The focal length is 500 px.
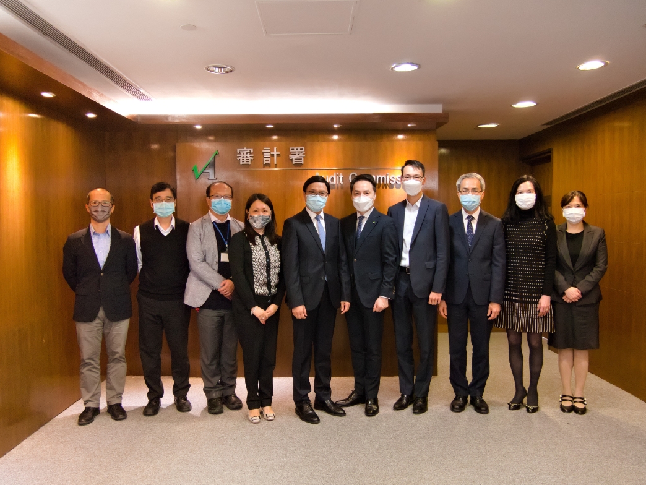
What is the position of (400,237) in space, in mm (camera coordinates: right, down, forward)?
(629, -38, 4126)

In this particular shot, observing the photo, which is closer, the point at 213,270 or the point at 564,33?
the point at 564,33

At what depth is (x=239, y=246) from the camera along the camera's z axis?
3.84 m

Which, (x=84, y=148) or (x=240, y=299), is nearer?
(x=240, y=299)

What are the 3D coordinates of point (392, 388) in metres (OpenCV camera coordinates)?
(0.66, 1.40, 4.82)

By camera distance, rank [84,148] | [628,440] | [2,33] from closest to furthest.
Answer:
1. [2,33]
2. [628,440]
3. [84,148]

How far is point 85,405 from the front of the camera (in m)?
4.01

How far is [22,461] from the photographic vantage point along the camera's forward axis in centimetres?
331

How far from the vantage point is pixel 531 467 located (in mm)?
3206

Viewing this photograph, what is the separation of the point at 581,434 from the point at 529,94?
2.96 metres

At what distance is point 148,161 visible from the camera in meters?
5.23

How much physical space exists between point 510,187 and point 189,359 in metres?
5.12

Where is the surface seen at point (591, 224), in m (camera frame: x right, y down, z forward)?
(2.92, -0.20, 5.52)

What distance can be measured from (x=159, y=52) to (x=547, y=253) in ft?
10.7

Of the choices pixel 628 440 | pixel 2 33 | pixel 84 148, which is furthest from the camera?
pixel 84 148

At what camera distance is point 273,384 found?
5024mm

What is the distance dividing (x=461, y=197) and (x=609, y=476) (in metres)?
2.14

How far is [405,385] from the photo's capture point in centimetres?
420

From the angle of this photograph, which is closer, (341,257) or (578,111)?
(341,257)

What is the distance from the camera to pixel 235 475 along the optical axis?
10.2ft

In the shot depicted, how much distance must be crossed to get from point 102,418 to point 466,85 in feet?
13.5

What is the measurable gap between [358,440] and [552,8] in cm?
301

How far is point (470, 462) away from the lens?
327cm
